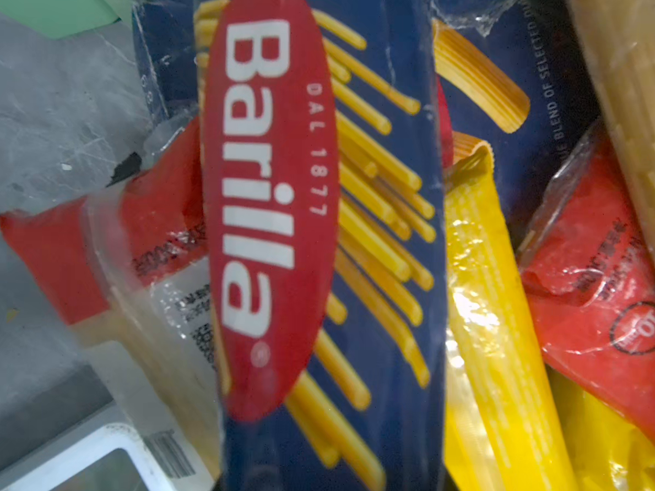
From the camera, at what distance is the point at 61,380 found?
0.715 feet

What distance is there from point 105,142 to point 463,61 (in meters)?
0.199

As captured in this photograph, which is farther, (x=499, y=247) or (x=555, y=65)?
(x=555, y=65)

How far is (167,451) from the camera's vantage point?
146 mm

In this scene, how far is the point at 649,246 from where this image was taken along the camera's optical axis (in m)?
0.128

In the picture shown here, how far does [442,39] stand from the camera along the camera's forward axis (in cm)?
15.3

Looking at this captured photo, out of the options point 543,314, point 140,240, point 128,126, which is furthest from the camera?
point 128,126

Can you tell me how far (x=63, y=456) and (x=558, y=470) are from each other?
204mm

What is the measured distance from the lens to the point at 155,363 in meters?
0.130

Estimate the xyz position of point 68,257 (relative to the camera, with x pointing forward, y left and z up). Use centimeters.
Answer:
(12.9, 8.8, -0.3)

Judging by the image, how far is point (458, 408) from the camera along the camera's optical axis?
138 mm

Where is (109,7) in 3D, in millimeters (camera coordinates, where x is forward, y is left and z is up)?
(190, 113, 116)

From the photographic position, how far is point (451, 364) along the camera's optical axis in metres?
0.134

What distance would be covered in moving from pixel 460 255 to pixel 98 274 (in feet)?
0.397

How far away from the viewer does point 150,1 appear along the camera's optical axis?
0.149 m

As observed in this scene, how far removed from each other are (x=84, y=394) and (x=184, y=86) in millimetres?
173

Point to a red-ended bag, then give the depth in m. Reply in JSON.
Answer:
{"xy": [59, 258], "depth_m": 0.132}

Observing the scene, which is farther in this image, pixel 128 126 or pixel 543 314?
pixel 128 126
